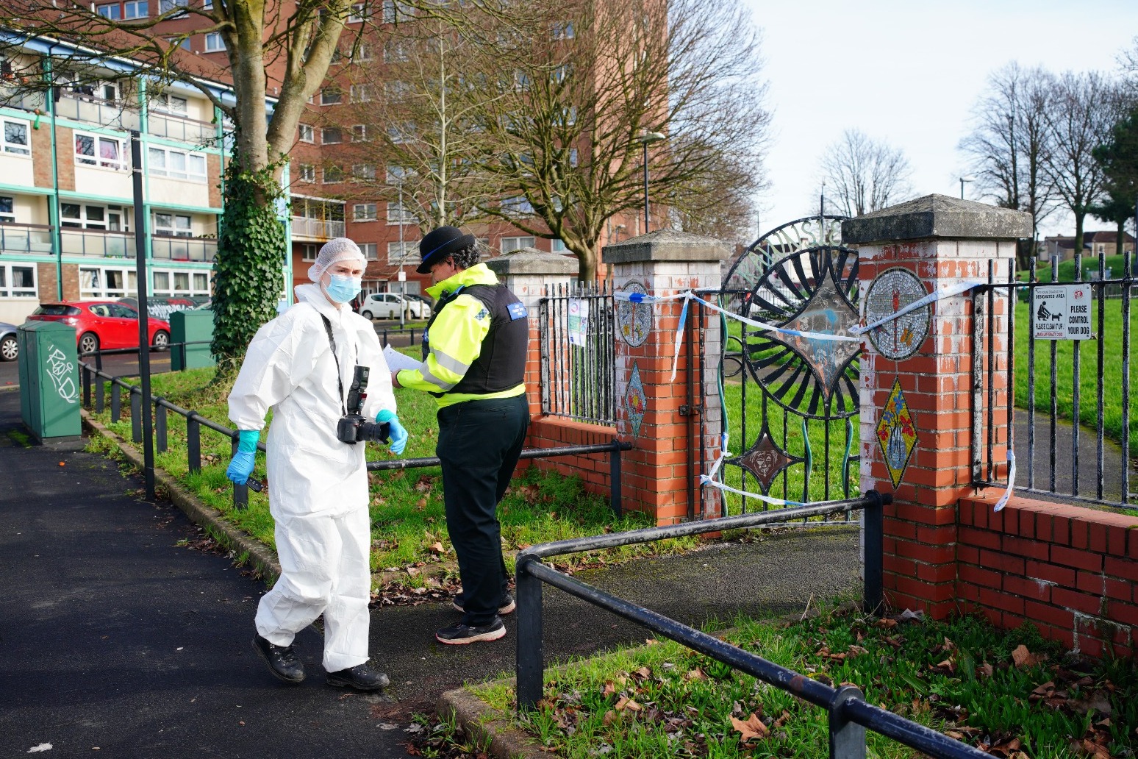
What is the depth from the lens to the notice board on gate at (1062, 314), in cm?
390.2
